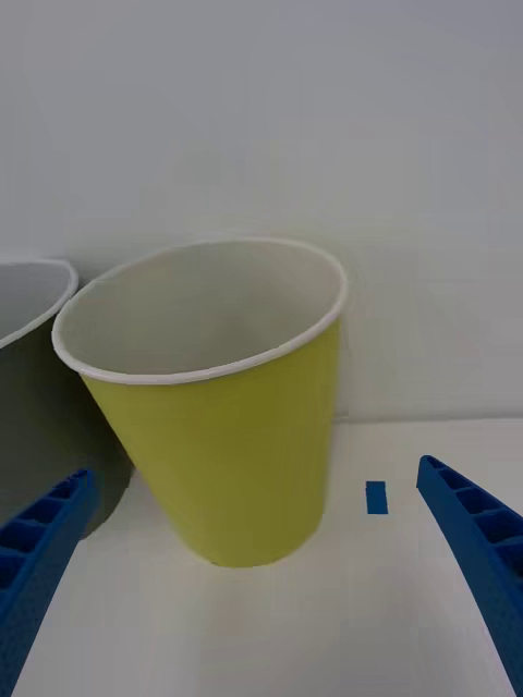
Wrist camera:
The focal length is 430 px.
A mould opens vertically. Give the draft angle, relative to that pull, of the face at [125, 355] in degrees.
10°
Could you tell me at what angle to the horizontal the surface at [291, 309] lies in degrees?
85°
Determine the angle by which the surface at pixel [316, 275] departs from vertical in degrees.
9°
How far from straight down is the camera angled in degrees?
57°
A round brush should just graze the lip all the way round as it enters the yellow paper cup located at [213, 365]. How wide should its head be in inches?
7.6 in
